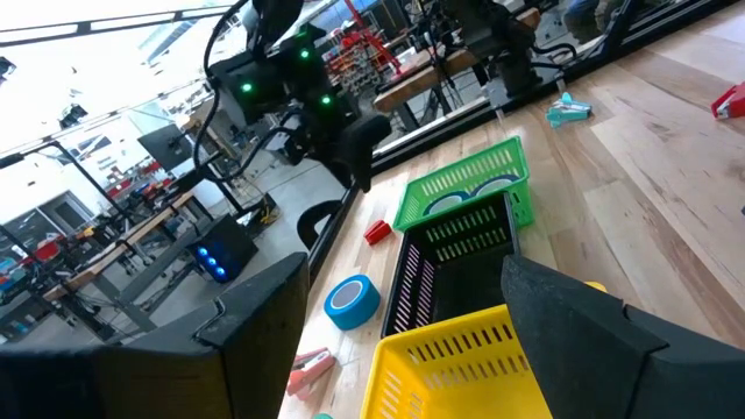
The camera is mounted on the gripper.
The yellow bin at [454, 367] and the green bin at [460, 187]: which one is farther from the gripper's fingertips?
green bin

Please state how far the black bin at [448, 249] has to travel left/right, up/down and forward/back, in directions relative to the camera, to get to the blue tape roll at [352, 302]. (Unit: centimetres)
left by 10.4 / down by 5.7 / forward by 0.4

